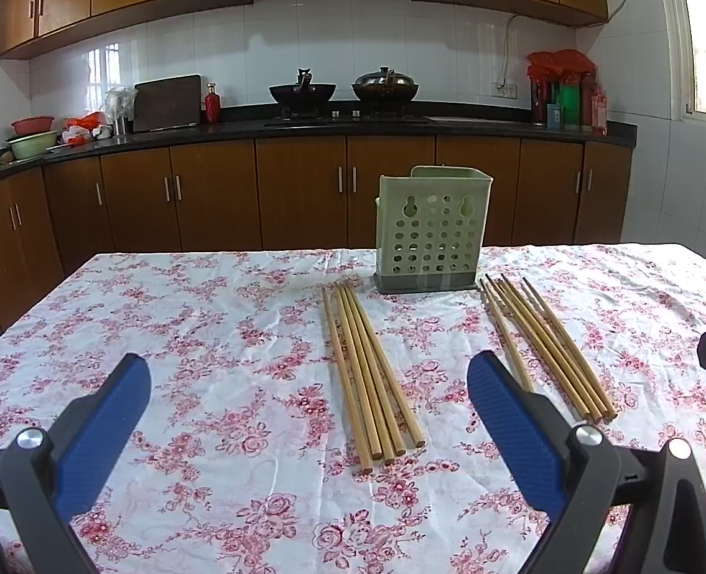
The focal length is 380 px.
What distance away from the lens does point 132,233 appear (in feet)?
5.10

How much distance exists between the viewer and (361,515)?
0.20 m

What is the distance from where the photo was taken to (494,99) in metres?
1.94

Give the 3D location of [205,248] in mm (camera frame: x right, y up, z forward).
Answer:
(-658, 166, 1618)

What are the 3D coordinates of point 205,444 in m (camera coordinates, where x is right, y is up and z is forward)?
(-0.103, -0.116, 0.245)

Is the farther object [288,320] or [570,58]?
[570,58]

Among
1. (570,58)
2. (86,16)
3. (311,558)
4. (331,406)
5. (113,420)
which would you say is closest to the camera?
(113,420)

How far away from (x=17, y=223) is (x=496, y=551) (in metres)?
1.96

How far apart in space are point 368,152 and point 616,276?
1179 millimetres

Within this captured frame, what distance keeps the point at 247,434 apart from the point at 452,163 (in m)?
1.51

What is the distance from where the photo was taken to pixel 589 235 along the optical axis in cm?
173.4

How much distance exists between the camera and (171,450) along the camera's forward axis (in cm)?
23.5

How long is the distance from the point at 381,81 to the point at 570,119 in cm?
114.6

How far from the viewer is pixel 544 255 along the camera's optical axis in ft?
1.90

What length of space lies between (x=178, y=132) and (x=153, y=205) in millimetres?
386

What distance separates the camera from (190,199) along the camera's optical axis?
59.52 inches

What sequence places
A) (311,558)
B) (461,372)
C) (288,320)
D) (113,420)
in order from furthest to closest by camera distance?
(288,320)
(461,372)
(311,558)
(113,420)

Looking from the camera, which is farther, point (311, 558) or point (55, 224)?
point (55, 224)

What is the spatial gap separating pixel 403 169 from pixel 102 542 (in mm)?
1565

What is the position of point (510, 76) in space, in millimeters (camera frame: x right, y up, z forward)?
(967, 1199, 1875)

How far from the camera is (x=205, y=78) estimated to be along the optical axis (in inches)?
69.59

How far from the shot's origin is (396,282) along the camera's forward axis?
0.46m

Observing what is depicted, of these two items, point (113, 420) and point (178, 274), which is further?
point (178, 274)
